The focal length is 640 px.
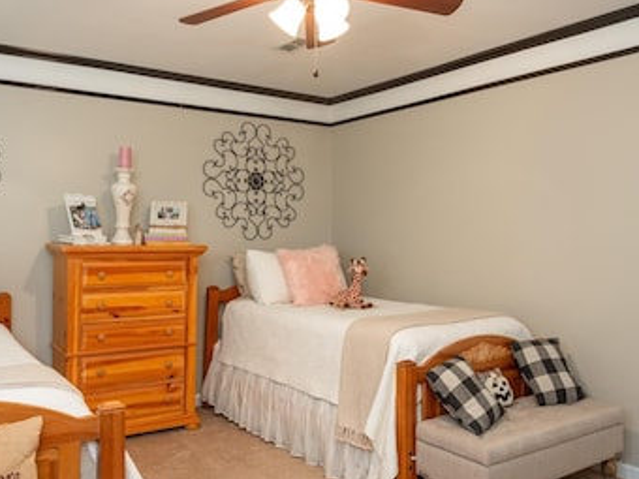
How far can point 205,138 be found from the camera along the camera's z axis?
4650 millimetres

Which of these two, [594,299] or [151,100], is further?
[151,100]

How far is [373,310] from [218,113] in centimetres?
192

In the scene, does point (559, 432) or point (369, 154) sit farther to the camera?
point (369, 154)

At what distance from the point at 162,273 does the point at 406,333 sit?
165 cm

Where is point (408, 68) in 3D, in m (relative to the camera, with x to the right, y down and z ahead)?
(0.59, -1.15, 4.27)

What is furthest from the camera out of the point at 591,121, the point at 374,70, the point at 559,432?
the point at 374,70

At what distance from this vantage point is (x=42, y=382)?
2214 millimetres

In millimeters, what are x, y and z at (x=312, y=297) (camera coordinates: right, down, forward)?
(-48, 377, 4231)

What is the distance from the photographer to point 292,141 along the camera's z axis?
5.14 meters

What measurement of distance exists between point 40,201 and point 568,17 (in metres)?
3.24

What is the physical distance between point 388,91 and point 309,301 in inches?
66.3

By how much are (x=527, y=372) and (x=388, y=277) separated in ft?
5.42

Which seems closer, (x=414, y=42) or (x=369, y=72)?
(x=414, y=42)

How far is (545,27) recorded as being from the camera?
3.44 m

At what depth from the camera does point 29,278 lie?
3.93 meters

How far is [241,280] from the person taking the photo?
4.61m

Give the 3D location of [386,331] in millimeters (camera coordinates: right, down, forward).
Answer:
(317, 438, 3126)

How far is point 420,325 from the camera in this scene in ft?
10.5

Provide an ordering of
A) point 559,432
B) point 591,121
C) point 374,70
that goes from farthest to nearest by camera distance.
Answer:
1. point 374,70
2. point 591,121
3. point 559,432

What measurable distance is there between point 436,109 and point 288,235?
155cm

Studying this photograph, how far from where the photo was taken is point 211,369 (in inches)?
177

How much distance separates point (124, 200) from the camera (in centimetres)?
400
